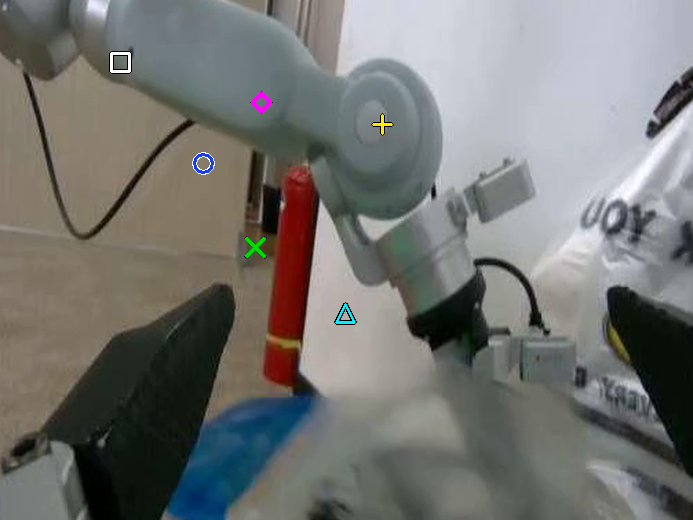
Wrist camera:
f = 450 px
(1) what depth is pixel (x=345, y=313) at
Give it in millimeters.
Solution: 970 millimeters
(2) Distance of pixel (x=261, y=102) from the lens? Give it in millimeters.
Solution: 355 millimeters
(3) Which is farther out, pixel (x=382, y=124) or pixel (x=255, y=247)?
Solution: pixel (x=255, y=247)
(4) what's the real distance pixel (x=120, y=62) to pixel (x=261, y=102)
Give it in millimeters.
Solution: 122 millimeters
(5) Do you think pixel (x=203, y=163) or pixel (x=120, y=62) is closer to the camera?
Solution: pixel (x=120, y=62)
